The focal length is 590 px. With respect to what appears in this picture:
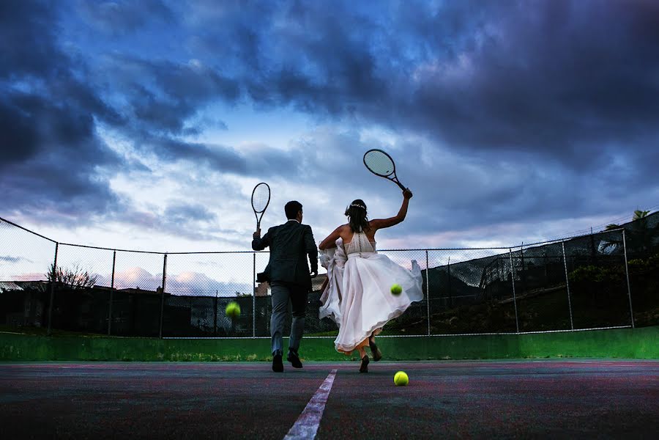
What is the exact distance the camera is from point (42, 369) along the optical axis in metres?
7.36

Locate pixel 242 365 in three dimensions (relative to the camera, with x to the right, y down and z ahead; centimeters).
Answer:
(-140, 235, 948)

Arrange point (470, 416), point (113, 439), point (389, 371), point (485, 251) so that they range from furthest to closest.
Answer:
1. point (485, 251)
2. point (389, 371)
3. point (470, 416)
4. point (113, 439)

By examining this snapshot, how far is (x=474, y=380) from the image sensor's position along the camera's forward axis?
4.87m

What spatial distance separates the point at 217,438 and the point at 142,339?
1192 cm

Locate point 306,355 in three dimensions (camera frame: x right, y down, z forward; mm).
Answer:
(-523, 3065, 13320)

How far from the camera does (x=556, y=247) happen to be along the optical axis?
41.9ft

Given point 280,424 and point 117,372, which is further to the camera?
point 117,372

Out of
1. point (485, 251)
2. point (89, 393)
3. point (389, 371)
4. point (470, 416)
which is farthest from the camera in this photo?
point (485, 251)

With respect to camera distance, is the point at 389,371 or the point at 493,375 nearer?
the point at 493,375

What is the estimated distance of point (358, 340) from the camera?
7.25 metres

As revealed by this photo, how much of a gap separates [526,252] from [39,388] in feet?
36.3

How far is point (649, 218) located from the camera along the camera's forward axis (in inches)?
464

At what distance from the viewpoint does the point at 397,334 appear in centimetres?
1304

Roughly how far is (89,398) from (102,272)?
1012 centimetres

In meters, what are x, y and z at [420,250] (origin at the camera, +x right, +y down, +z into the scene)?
(2.00, 0.67, 12.88)

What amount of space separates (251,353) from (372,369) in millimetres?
5663

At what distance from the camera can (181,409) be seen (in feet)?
8.98

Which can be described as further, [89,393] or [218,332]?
[218,332]

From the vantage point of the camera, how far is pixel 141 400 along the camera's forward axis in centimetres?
317

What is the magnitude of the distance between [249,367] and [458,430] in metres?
6.87

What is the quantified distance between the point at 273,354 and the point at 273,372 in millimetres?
506

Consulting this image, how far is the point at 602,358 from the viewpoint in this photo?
11492 mm
